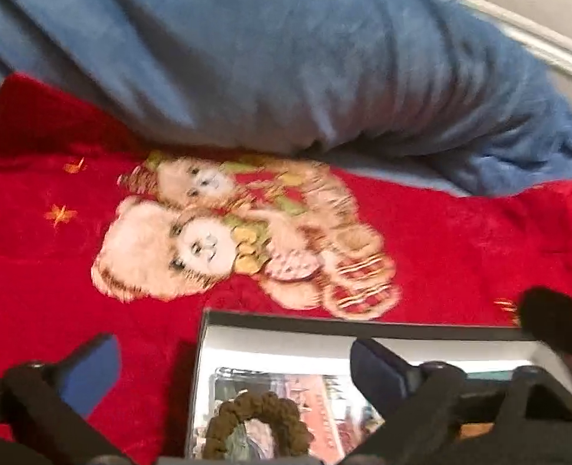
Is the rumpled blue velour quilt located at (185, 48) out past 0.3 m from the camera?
Yep
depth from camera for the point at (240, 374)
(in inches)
Approximately 11.4 in
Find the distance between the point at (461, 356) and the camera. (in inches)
Approximately 13.2 in
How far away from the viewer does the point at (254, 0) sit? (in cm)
Approximately 45.9 cm
